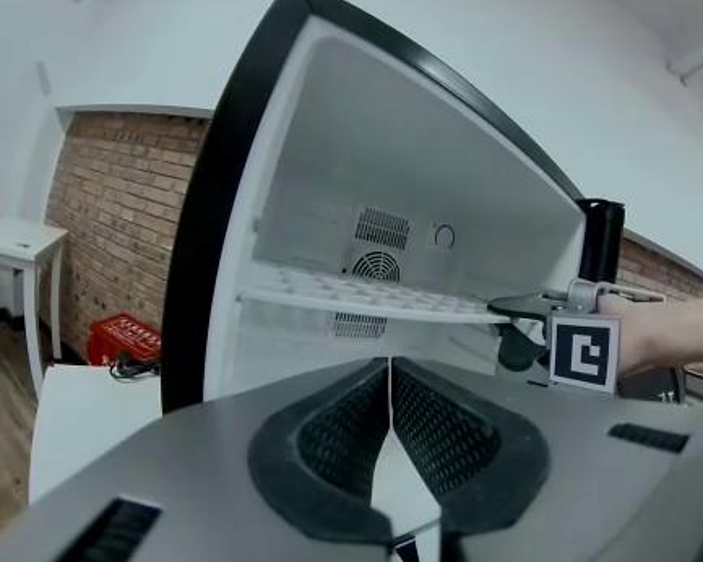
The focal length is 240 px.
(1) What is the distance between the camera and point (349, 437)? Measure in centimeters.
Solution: 8.6 centimeters
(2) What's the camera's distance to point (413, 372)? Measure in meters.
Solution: 0.094 meters
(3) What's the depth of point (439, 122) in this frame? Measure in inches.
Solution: 5.8 inches
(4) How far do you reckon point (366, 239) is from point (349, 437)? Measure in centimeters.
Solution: 29.0 centimeters
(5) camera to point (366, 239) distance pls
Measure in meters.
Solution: 0.350 meters
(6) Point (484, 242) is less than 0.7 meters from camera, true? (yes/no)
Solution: Yes
